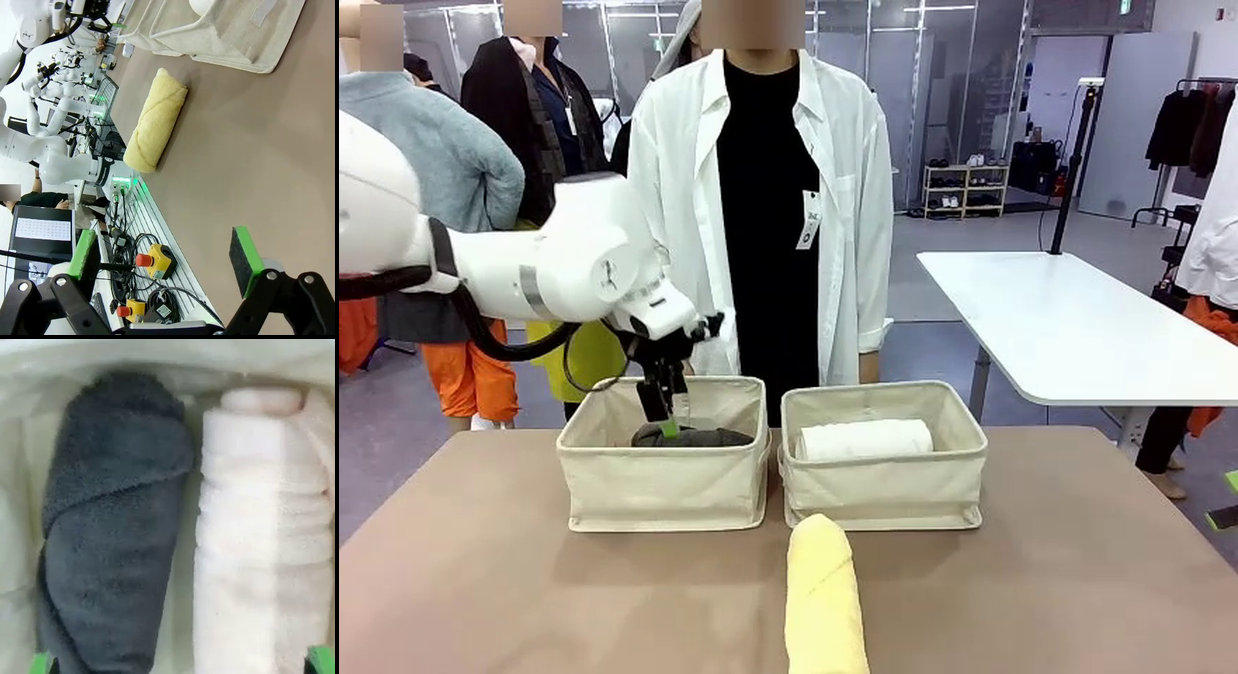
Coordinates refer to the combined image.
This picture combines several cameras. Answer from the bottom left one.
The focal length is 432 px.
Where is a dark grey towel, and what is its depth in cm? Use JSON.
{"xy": [113, 535], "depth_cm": 21.9}
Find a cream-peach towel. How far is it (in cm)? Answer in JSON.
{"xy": [265, 556], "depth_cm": 20.9}
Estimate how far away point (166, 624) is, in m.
0.30
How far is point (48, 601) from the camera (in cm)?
24.9
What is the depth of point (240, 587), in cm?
21.7
